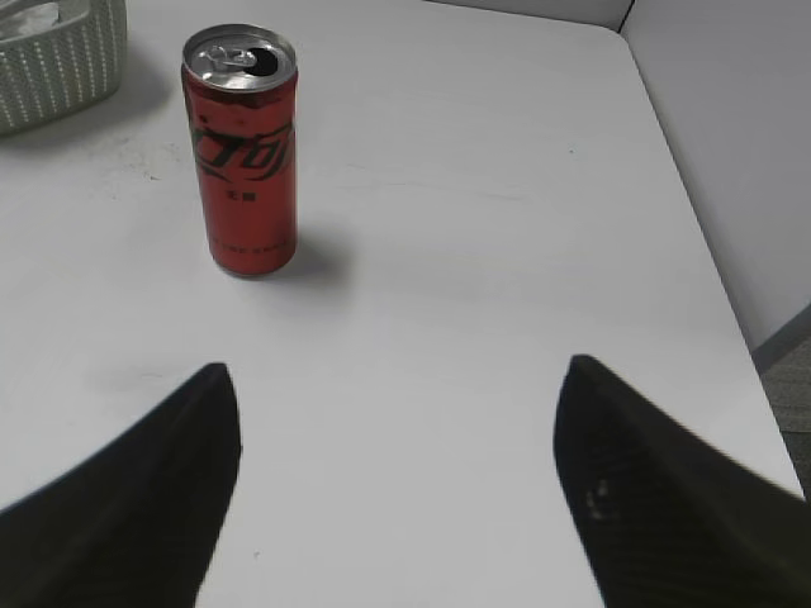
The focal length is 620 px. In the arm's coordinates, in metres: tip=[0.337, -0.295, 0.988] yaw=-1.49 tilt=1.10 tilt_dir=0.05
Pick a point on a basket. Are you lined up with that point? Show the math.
Basket: at (57, 65)
Spot straight below the gripper: below the picture
Gap right in the picture ≈ -0.224 m
Gap up in the picture ≈ 0.340 m
Picture right, in the arm's axes = (cos(yaw), sin(yaw)) = (cos(-1.49), sin(-1.49)) = (0.081, -0.997)
Picture up, in the arm's axes = (-sin(yaw), cos(yaw)) = (0.997, 0.081)
Move = gap right × picture right + gap up × picture up = -0.224 × (0.081, -0.997) + 0.340 × (0.997, 0.081) = (0.321, 0.251) m
New position = tip + move = (0.337, -0.295) + (0.321, 0.251) = (0.658, -0.044) m
Distance to move = √(0.321² + 0.251²) = 0.407 m
Lined up (within 0.02 m)? 0.407 ≥ 0.02, so no
